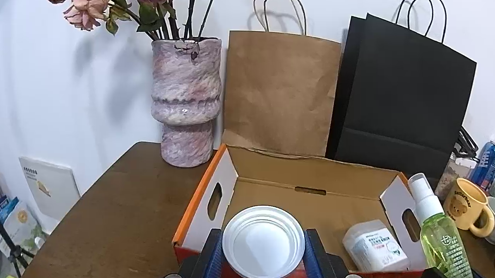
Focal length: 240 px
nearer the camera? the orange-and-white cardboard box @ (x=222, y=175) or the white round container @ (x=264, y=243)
white round container

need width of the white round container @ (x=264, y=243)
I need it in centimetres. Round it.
4

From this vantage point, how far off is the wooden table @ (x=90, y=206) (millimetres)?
313

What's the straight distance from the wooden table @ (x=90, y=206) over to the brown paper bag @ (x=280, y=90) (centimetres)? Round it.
38

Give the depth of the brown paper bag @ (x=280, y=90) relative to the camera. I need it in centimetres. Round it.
40

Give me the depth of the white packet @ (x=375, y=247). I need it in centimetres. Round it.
26

